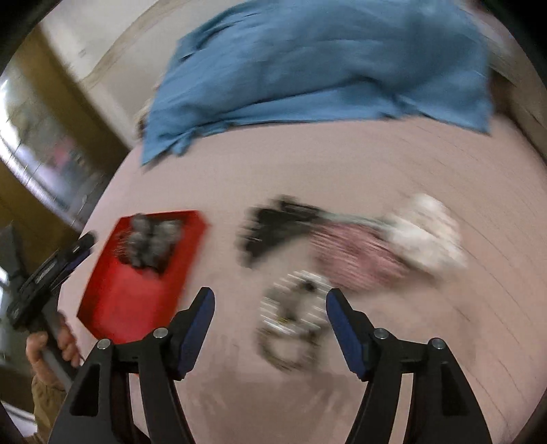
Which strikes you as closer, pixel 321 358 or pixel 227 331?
pixel 321 358

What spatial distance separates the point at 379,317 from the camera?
0.551ft

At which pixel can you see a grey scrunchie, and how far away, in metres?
(150, 242), 0.260 metres

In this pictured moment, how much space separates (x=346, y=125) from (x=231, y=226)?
0.907 ft

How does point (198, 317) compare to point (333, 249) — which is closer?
point (198, 317)

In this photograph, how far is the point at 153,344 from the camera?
0.06m

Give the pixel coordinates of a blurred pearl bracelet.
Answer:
(291, 323)

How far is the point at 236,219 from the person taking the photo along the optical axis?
295 mm

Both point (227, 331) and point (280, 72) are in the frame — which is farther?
point (280, 72)

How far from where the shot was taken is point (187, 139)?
0.48 metres

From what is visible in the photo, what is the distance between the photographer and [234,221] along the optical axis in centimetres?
29.5

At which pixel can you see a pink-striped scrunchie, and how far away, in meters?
[356, 257], 0.180 meters

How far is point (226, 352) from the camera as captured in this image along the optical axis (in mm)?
195

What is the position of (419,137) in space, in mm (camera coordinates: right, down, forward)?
(256, -168, 261)

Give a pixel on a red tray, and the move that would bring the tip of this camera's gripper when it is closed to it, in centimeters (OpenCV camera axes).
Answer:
(132,296), offset (-22.2, 6.3, 14.7)

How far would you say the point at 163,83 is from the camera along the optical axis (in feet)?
1.72

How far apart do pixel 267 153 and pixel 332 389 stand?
1.184 ft

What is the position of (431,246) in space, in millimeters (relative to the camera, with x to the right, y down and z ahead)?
(147, 10, 149)

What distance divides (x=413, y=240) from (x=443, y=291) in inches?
2.73

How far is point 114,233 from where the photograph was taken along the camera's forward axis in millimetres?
347

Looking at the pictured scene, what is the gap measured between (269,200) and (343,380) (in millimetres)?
239
